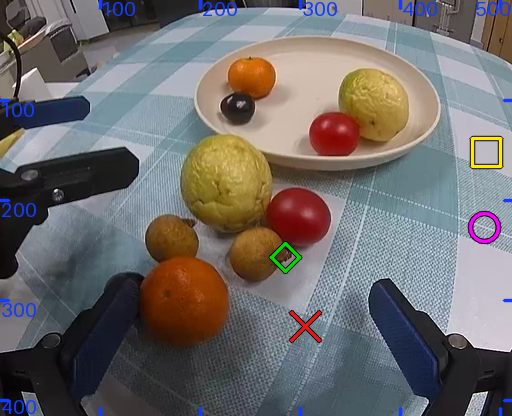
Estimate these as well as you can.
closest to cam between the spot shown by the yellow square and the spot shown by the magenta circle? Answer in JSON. {"value": "spot shown by the magenta circle"}
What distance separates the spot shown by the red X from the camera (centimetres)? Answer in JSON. {"value_cm": 12.9}
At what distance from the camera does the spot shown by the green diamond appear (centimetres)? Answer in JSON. {"value_cm": 13.7}
